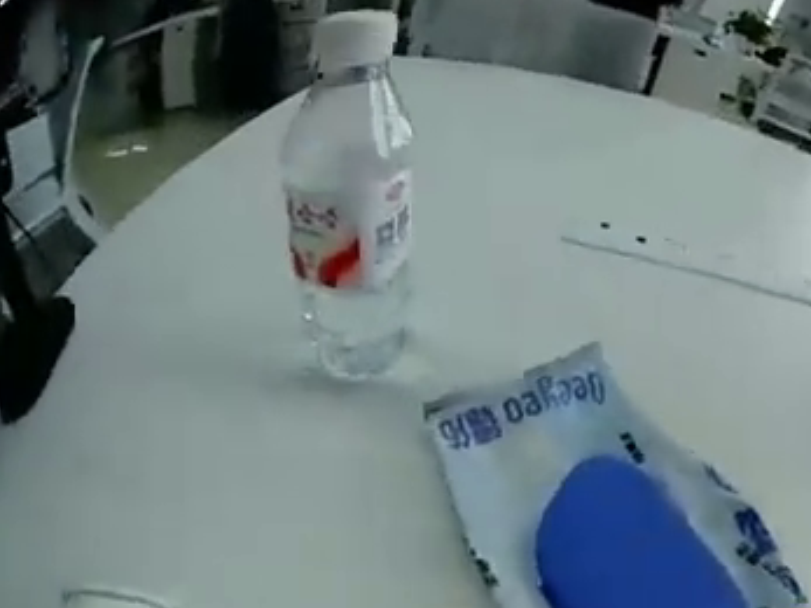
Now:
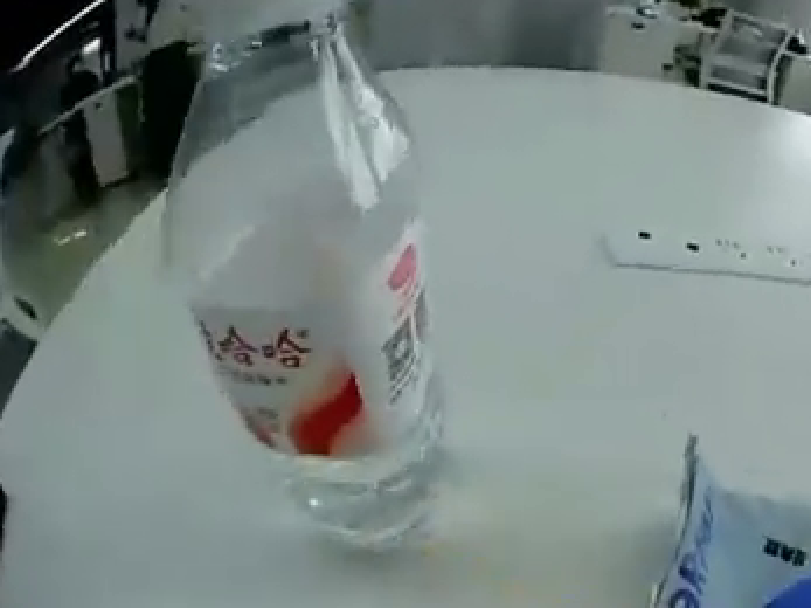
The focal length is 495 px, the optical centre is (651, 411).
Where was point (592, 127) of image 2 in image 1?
[605, 139]
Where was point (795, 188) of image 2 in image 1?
[770, 214]
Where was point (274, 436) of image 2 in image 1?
[308, 270]
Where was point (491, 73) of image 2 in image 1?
[538, 79]
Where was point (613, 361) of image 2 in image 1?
[547, 304]
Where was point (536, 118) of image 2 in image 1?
[560, 124]
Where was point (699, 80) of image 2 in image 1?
[752, 115]
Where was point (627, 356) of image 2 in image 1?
[559, 303]
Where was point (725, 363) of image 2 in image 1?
[634, 322]
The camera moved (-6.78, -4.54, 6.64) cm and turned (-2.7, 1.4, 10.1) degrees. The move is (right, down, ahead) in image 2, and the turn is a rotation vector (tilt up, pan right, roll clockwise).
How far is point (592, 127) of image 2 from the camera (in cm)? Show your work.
Same point in image 1: (605, 139)
Lens distortion: too large to triangulate
Depth: about 45.5 cm
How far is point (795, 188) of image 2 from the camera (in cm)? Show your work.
Same point in image 1: (770, 214)
Lens distortion: too large to triangulate
Depth: about 45.8 cm
